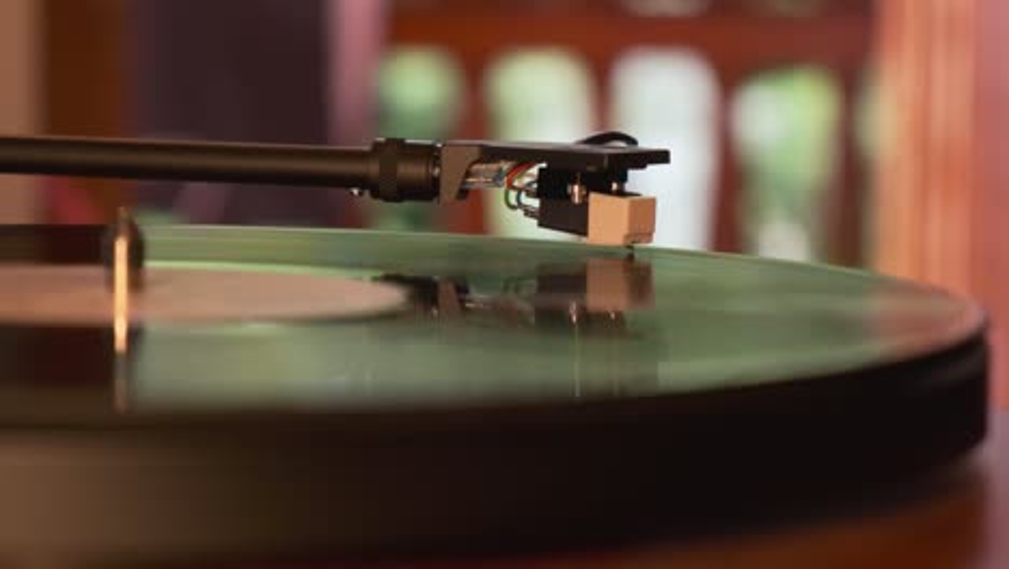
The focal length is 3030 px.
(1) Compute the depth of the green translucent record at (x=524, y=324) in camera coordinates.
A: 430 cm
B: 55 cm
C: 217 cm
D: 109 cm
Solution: B
